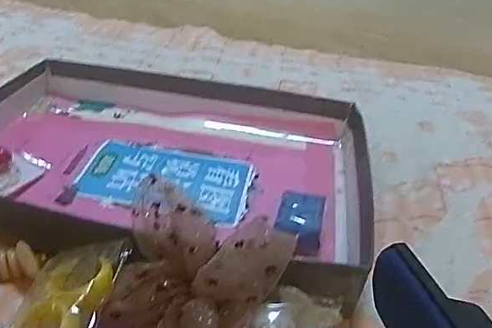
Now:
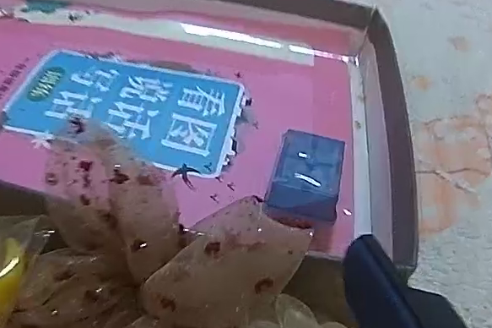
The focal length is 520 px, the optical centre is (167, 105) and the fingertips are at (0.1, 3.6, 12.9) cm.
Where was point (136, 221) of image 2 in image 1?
[189, 238]
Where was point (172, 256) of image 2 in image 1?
[213, 255]
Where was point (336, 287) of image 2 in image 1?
[319, 281]
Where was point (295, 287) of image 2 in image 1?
[290, 277]
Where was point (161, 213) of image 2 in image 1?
[205, 233]
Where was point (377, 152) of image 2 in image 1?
[352, 207]
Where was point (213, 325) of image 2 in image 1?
[240, 296]
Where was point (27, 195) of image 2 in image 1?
[110, 228]
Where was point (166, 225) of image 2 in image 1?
[208, 240]
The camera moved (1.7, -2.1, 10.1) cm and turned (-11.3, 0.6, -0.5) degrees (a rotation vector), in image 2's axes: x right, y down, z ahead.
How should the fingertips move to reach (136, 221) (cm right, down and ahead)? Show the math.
Match in image 1: (189, 238)
Lens distortion: small
With the camera's turn undone = (189, 238) rotated by (11.3, -0.6, 0.5) degrees = (182, 133)
Shift in y = 133 − 221 = -88 px
Pixels from centre = 133 − 105 = 28 px
Depth = (focal length × move down − pixels from centre × move ahead) / shift = (520 × (-2.1) − 28 × 10.1) / (-88) = (-1092 − 282.8) / (-88) = -1374.8 / (-88) = 15.6 cm
Right of the camera = (x − centre x) × depth / focal length = (136 − 167) × 15.6 / 520 = -0.9 cm
Down from the camera = (y − centre y) × depth / focal length = (221 − 105) × 15.6 / 520 = 3.5 cm
From the fingertips = (right, down, depth) − fingertips = (-0.9, 3.5, 15.6) − (0.1, 3.6, 12.9) = (-1.0, -0.1, 2.7) cm
Between the fingers? no
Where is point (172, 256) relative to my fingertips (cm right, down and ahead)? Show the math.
Match in image 1: (213, 255)
Lens distortion: small
With the camera's turn undone = (213, 255) rotated by (11.3, -0.6, 0.5) degrees = (205, 149)
Shift in y = 149 − 256 = -107 px
Pixels from centre = 149 − 105 = 44 px
Depth = (focal length × move down − pixels from centre × move ahead) / shift = (520 × (-2.1) − 44 × 10.1) / (-107) = (-1092 − 444.4) / (-107) = -1536.4 / (-107) = 14.4 cm
Right of the camera ≈ 0.1 cm
Down from the camera ≈ 4.3 cm
From the fingertips = (right, down, depth) − fingertips = (0.1, 4.3, 14.4) − (0.1, 3.6, 12.9) = (0.0, 0.7, 1.5) cm
Between the fingers? maybe
